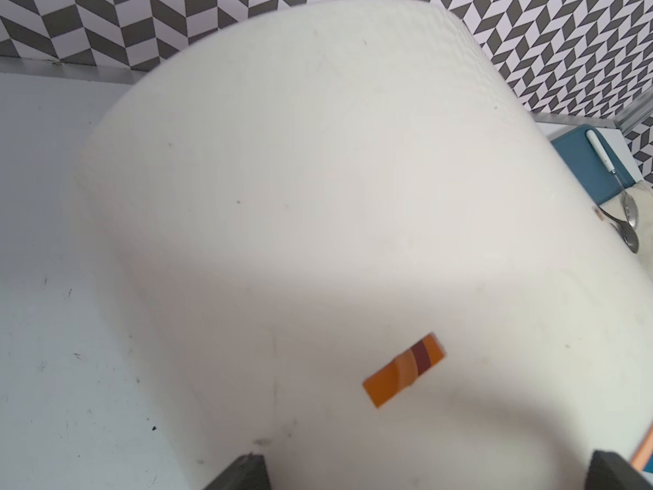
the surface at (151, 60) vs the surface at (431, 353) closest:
the surface at (431, 353)
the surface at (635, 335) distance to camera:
10.9 centimeters
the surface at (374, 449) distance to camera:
9.2 centimeters
